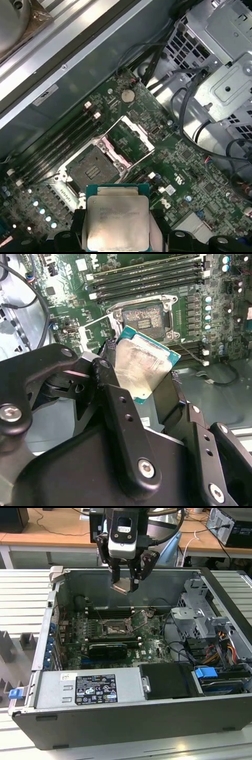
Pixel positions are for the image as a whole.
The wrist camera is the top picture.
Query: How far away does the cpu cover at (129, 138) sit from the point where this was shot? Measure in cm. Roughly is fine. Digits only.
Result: 34
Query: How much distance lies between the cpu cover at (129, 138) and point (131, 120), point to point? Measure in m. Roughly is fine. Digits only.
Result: 0.03
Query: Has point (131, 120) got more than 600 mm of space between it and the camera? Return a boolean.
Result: False
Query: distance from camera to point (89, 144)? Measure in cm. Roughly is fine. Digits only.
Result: 33
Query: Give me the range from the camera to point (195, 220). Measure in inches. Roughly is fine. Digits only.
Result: 13
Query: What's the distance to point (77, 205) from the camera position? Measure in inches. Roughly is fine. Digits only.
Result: 13
